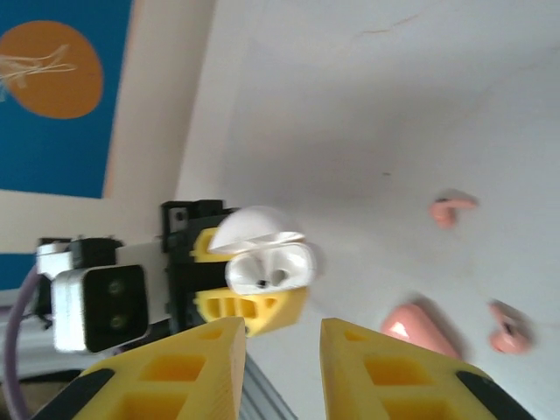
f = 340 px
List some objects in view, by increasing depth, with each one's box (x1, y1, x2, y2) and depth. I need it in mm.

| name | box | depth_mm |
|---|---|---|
| pink wireless earbud | [489, 303, 531, 354] | 212 |
| pink wireless earbud | [429, 199, 477, 229] | 254 |
| pink wireless earbud | [381, 304, 461, 360] | 260 |

